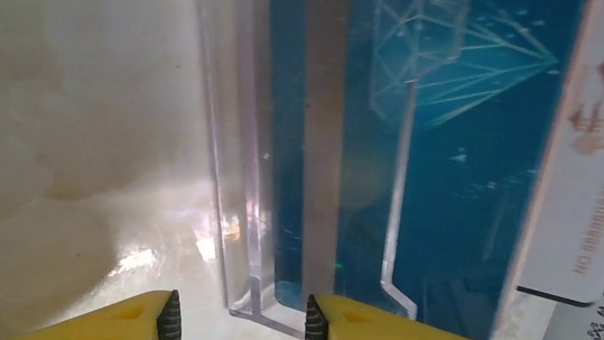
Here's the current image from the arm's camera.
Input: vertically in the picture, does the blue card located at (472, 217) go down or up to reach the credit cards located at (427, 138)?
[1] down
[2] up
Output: [2]
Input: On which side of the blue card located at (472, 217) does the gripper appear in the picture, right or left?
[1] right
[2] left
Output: [2]
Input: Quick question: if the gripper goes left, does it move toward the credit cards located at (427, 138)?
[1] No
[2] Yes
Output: [1]
